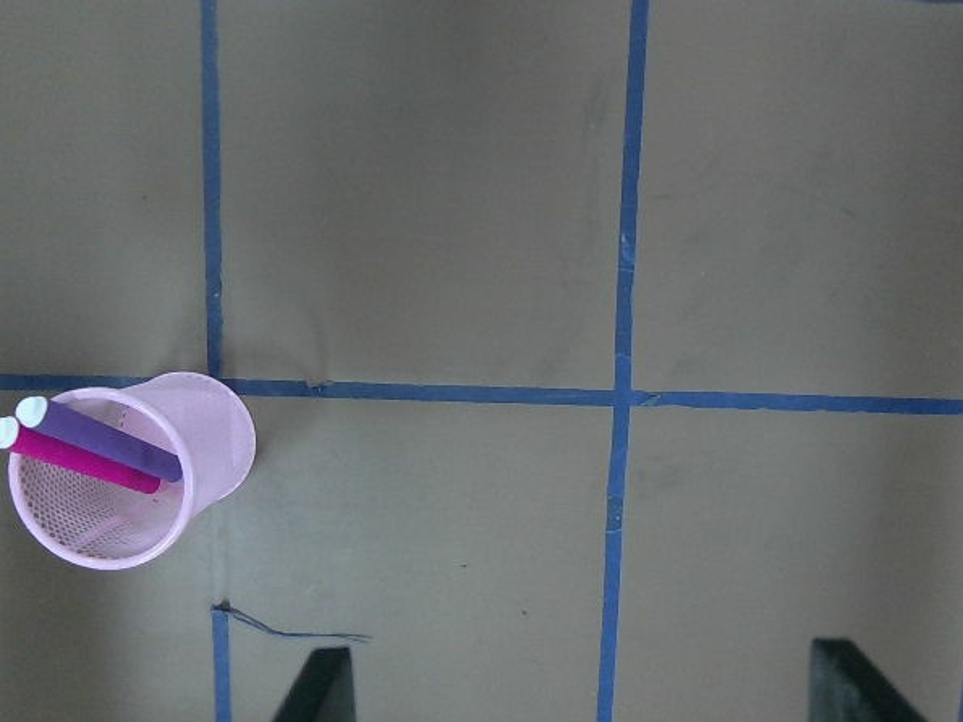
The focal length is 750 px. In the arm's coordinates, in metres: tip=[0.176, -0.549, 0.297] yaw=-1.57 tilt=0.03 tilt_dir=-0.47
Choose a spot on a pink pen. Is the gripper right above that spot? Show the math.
Pink pen: pixel (23, 441)
Spot straight below the gripper: (534, 443)
Error right in the picture ≈ -0.236 m
Error up in the picture ≈ 0.024 m
Picture right, in the arm's axes = (cos(yaw), sin(yaw)) = (cos(-1.57), sin(-1.57)) = (0.001, -1.000)
Picture up, in the arm's axes = (-sin(yaw), cos(yaw)) = (1.000, 0.001)
Move = error right × picture right + error up × picture up = -0.236 × (0.001, -1.000) + 0.024 × (1.000, 0.001) = (0.024, 0.236) m
Target = tip + move = (0.176, -0.549) + (0.024, 0.236) = (0.200, -0.313) m
Distance to move = √(0.024² + 0.236²) = 0.237 m
Lined up (within 0.02 m)? 0.237 ≥ 0.02, so no
